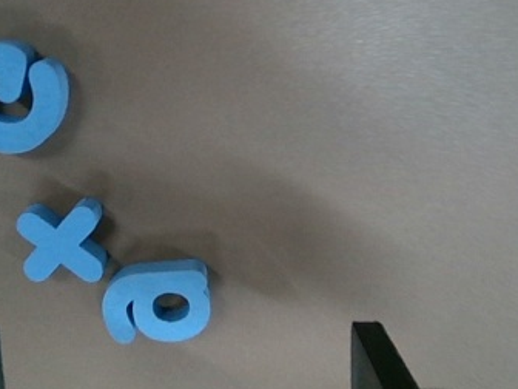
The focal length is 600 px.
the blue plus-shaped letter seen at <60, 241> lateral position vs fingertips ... left: 3 centimeters
